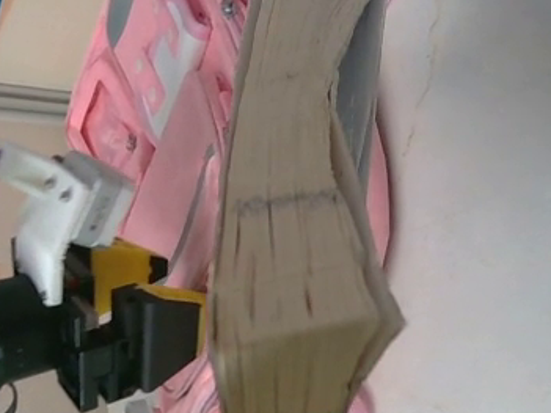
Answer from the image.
camera depth of the thick grey-covered book seen at [299, 186]	6 cm
depth of pixel [325, 84]	7 cm
pixel [159, 328] observed depth	33 cm
pixel [76, 344] z-depth	32 cm
farther from lens, pixel [203, 247] or pixel [536, 65]	pixel [203, 247]
more distant of pixel [112, 30] / pixel [473, 73]	pixel [112, 30]
pixel [76, 344] ↔ pixel [325, 84] distance	29 cm
distance between pixel [112, 30] and the thick grey-covered book seen at [299, 186]	54 cm
